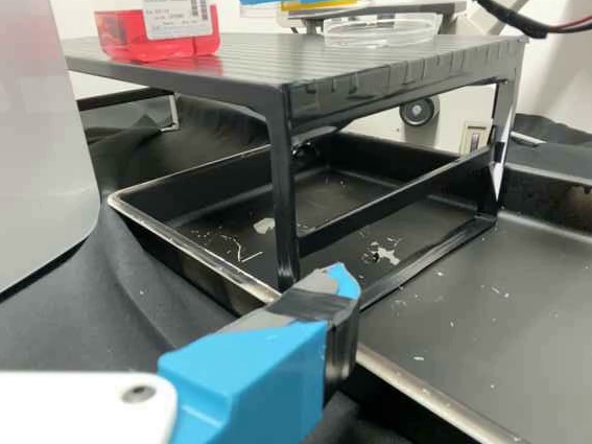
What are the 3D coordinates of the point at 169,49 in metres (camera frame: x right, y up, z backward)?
(-0.090, 0.123, -0.333)

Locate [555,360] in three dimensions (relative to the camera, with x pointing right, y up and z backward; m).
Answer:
(0.143, -0.077, -0.266)

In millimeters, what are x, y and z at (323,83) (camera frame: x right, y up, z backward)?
(13, 65, -221)

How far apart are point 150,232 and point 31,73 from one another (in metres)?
0.138

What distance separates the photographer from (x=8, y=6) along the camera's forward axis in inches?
12.16

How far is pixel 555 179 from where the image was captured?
39.4cm

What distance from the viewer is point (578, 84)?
25.27 inches

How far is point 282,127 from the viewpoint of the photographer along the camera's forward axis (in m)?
0.215

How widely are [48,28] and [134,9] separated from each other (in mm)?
74

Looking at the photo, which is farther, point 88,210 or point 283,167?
point 88,210

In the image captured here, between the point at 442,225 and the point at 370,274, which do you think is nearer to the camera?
the point at 370,274

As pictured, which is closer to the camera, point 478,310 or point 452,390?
point 452,390

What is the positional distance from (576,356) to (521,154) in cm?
36.2

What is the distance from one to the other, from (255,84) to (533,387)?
0.209m

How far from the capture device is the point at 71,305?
32.5 cm

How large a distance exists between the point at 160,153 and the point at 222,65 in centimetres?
40.7

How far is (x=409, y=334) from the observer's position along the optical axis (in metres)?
0.288

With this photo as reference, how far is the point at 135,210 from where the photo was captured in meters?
0.374

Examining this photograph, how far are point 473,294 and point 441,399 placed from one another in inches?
5.97

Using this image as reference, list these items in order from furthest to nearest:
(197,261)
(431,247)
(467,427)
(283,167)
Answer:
1. (431,247)
2. (197,261)
3. (283,167)
4. (467,427)

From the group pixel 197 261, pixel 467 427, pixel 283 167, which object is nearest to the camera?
pixel 467 427

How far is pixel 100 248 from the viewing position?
36.7 centimetres

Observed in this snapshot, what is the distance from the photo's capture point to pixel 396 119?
58.4 centimetres
